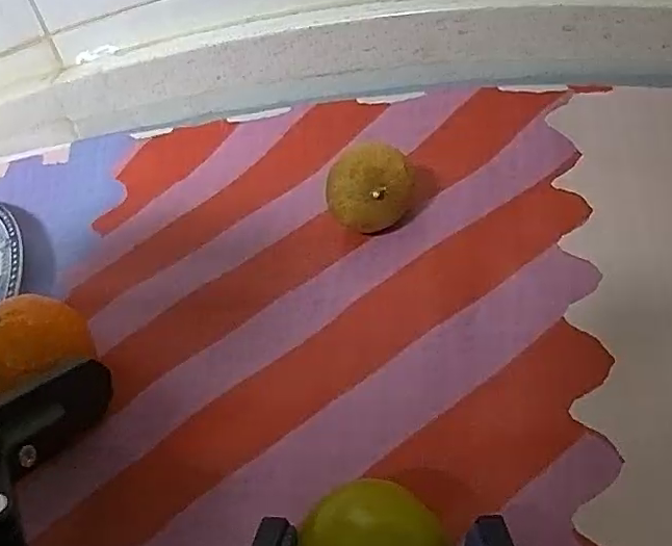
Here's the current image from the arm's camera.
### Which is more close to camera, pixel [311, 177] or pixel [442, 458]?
The nearer one is pixel [442, 458].

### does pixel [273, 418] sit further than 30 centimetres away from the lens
no

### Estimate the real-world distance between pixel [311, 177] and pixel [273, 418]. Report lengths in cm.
Estimated: 9.8 centimetres.

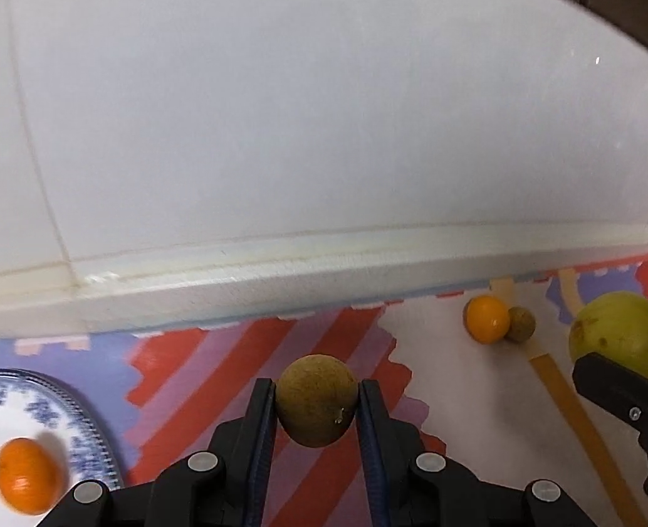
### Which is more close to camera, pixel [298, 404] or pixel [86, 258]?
The nearer one is pixel [298, 404].

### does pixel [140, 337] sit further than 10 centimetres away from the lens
yes

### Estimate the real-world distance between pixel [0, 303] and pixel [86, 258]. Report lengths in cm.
Estimated: 7.9 centimetres.

